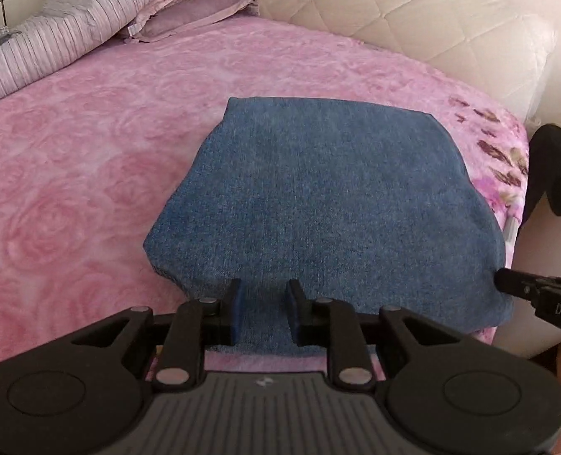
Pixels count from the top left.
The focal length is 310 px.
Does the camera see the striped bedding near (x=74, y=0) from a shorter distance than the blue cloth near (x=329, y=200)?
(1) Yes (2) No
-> 2
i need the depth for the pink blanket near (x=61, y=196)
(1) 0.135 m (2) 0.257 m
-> 2
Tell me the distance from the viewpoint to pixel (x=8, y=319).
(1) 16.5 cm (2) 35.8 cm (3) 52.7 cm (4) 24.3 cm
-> 1
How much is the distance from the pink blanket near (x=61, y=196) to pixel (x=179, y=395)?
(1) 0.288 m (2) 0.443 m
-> 1
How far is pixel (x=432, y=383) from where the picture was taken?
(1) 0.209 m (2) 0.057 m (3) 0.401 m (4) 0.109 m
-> 2
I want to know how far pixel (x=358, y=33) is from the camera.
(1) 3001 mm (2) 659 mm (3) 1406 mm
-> 2
